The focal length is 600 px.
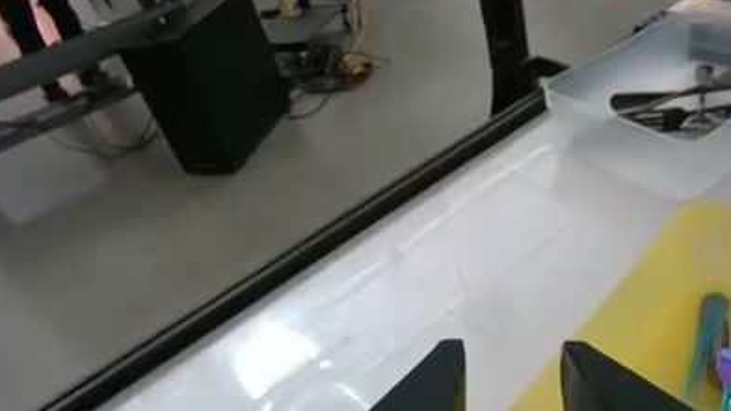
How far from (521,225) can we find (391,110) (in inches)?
85.62

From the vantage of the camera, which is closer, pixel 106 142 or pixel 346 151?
pixel 346 151

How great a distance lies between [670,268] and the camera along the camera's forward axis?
40.2cm

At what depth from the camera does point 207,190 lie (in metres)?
2.52

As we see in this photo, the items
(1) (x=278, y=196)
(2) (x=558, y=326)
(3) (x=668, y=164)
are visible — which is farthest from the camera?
(1) (x=278, y=196)

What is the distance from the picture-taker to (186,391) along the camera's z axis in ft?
1.62

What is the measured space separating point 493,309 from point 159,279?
1.86 meters

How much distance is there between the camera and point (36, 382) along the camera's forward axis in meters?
1.90

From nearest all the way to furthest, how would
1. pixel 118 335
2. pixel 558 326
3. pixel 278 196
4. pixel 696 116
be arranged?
pixel 558 326 < pixel 696 116 < pixel 118 335 < pixel 278 196

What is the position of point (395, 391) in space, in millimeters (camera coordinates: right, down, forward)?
(4, 26, 81)

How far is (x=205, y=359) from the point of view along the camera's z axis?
516 mm

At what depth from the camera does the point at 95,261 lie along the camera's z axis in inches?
91.86

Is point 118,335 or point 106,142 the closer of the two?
point 118,335

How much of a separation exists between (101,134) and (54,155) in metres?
0.23

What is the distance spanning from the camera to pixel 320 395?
0.45m

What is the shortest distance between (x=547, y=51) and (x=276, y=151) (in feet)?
4.33

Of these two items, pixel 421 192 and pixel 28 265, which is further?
pixel 28 265

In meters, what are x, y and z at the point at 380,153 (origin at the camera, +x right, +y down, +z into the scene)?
(0.067, -0.200, 2.403)

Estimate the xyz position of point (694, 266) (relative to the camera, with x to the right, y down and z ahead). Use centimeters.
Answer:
(24.2, 4.4, 41.1)

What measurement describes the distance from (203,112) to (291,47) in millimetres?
954

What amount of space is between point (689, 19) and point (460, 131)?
1696 millimetres

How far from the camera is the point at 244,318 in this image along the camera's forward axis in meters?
0.54

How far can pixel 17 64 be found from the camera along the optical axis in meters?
2.49
